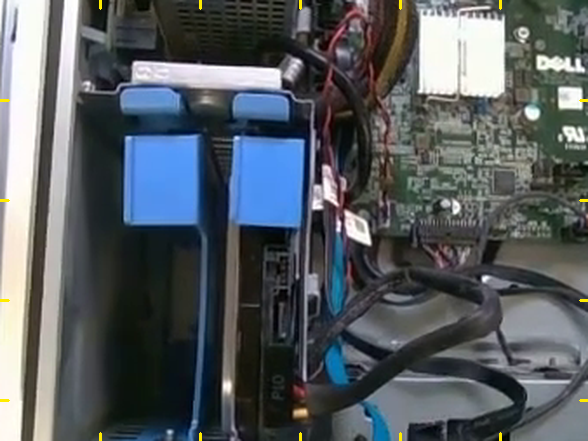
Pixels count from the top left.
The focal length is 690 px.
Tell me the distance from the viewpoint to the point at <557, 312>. 35.4 cm.
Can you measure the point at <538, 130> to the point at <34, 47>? 26.2 cm.
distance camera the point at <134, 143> 20.0 cm.
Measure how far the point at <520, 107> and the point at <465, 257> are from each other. 8.4 cm.
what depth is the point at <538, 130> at 35.3 cm.
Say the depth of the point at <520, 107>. 35.4 cm.
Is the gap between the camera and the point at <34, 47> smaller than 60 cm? Yes.
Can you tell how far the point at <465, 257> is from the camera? 33.9 cm.
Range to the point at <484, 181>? 34.8 cm.
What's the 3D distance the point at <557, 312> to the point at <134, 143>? 24.9 cm.
